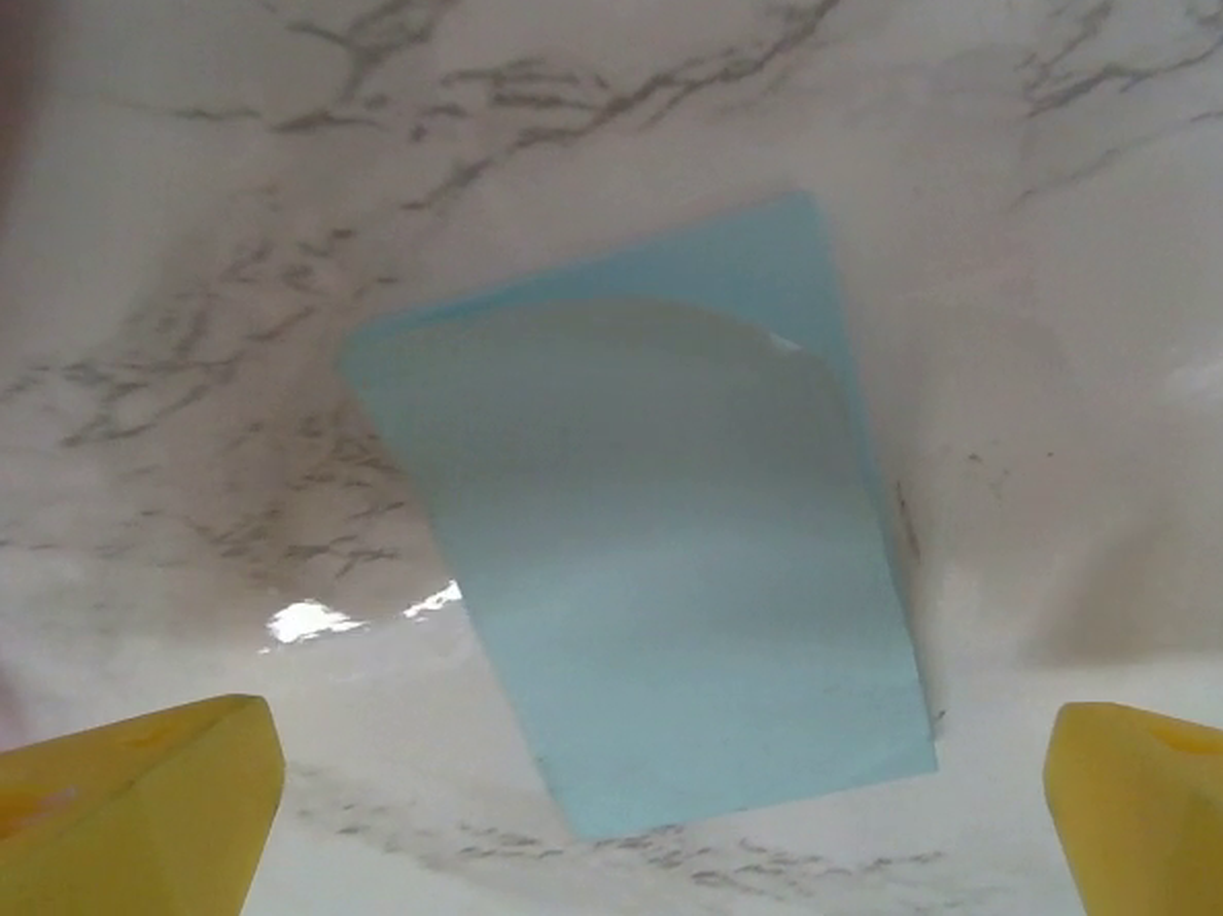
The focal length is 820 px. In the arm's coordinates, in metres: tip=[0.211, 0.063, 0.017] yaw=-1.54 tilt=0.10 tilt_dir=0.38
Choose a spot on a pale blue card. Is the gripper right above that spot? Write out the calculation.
Pale blue card: pixel (659, 587)
Where the gripper would land: (666, 672)
Error right in the picture ≈ -0.002 m
Error up in the picture ≈ 0.013 m
Picture right, in the arm's axes = (cos(yaw), sin(yaw)) = (cos(-1.54), sin(-1.54)) = (0.031, -1.000)
Picture up, in the arm's axes = (-sin(yaw), cos(yaw)) = (1.000, 0.031)
Move = error right × picture right + error up × picture up = -0.002 × (0.031, -1.000) + 0.013 × (1.000, 0.031) = (0.013, 0.002) m
New position = tip + move = (0.211, 0.063) + (0.013, 0.002) = (0.224, 0.065) m
Length of the move = √(0.013² + 0.002²) = 0.013 m
Lined up (within 0.02 m)? 0.013 < 0.02, so yes
